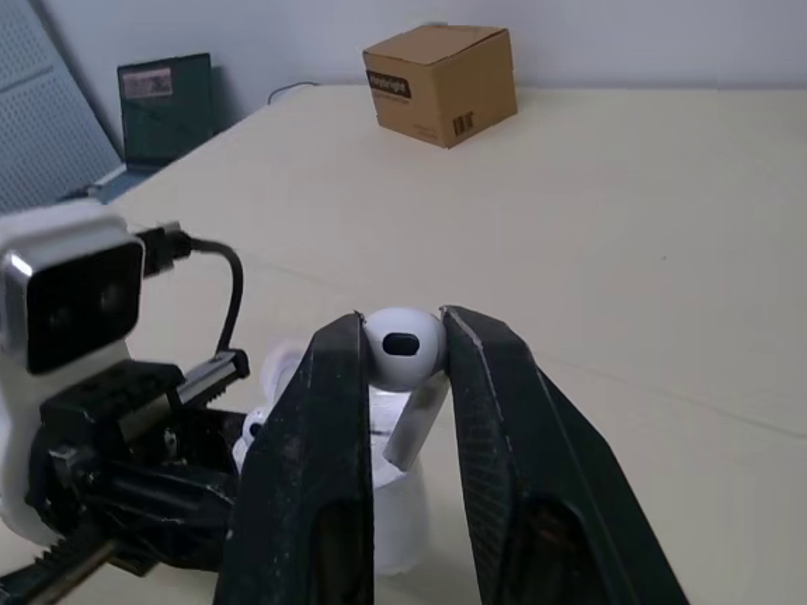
Which of the lid or the white earbud at (406, 336) leaves more empty space between itself and the top of the image? Return JSON. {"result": "the white earbud"}
If a cord tied at the lens exactly reached the white earbud at (406, 336), would it be too short for the lid? Return JSON. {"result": "yes"}
Which of the white earbud at (406, 336) or the lid could the wrist camera touch with a shorter straight move? Return JSON. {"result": "the white earbud"}
